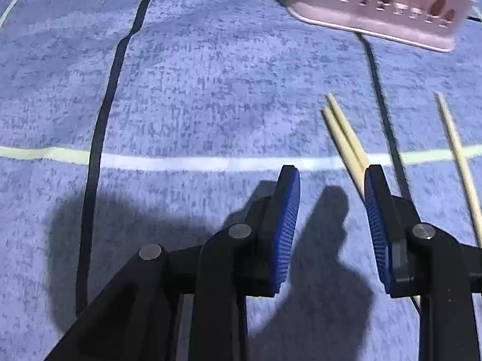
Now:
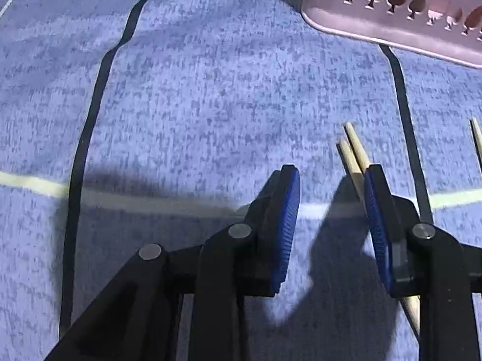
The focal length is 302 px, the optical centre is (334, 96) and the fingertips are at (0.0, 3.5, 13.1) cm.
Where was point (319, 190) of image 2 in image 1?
[307, 147]
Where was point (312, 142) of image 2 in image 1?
[299, 109]
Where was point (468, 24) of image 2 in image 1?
[431, 13]
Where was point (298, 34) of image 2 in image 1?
[284, 24]
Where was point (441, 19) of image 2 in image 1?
[407, 9]
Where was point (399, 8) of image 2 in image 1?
[370, 0]
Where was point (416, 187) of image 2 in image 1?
[389, 146]
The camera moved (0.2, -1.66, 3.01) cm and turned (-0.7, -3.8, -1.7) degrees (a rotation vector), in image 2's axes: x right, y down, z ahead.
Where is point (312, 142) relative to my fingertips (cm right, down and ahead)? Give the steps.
Match in image 1: (299, 109)
Lens distortion: small
Without the rotation = (299, 109) rotated by (0.7, 3.8, 1.7) degrees = (319, 105)
Shift in y = 105 - 142 = -37 px
Pixels from centre = 105 - 96 = 9 px
Depth = (focal length · move down - pixels from centre · move ahead) / shift = (302 · (-1.66) - 9 · 3.01) / (-37) = (-501.32 - 27.09) / (-37) = -528.41 / (-37) = 14.3 cm
Right of the camera = (x - centre x) · depth / focal length = (312 - 334) · 14.3 / 302 = -1.0 cm
Down from the camera = (y - centre y) · depth / focal length = (142 - 96) · 14.3 / 302 = 2.2 cm
Offset = (right, down, depth) - fingertips = (-1.0, 2.2, 14.3) - (0.0, 3.5, 13.1) = (-1.0, -1.3, 1.2) cm
Would the fingertips close on that exact spot? no
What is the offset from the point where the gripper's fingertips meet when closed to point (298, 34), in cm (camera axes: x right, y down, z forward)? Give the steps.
Match in image 1: (284, 24)
Lens distortion: too large to triangulate
Depth ≈ 17.7 cm
Right of the camera = (x - centre x) · depth / focal length = (298 - 334) · 17.7 / 302 = -2.1 cm
Down from the camera = (y - centre y) · depth / focal length = (34 - 96) · 17.7 / 302 = -3.6 cm
Offset = (right, down, depth) - fingertips = (-2.1, -3.6, 17.7) - (0.0, 3.5, 13.1) = (-2.1, -7.1, 4.6) cm
Would the fingertips close on that exact spot? no
